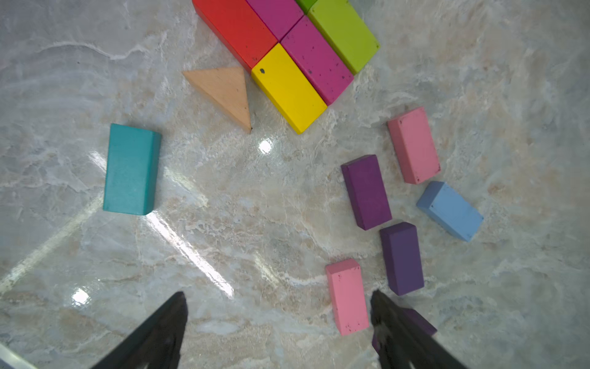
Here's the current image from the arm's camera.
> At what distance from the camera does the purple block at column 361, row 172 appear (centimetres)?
18.3
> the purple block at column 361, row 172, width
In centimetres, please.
3.3
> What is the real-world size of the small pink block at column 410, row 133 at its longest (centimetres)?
6.2
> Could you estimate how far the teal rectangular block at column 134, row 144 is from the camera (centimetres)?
15.1
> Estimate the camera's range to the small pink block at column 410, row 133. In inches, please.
7.4
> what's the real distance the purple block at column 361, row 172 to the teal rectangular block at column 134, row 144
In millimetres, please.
182
